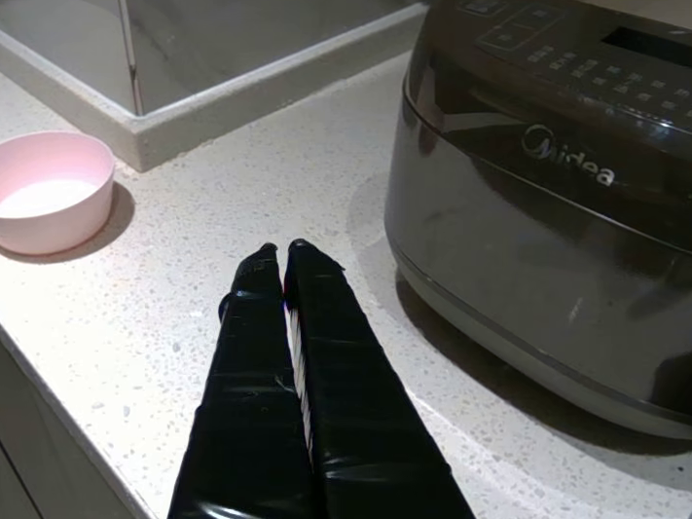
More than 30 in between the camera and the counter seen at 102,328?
no
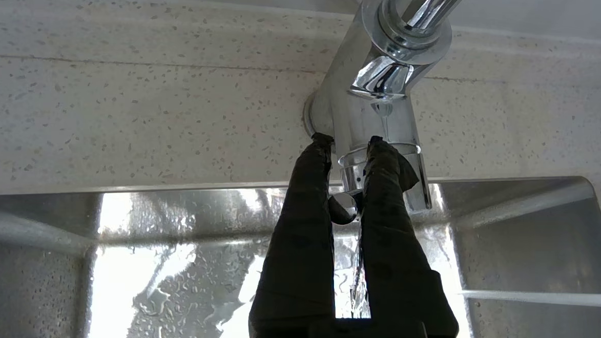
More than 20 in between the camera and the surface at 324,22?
no
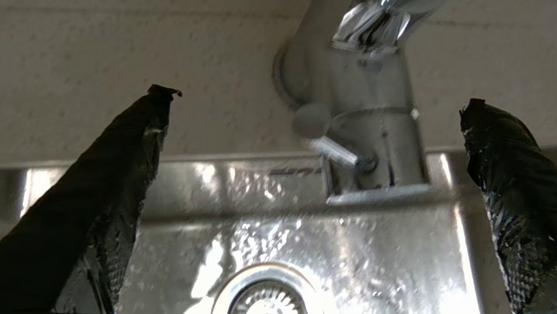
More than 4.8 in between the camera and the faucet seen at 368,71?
yes
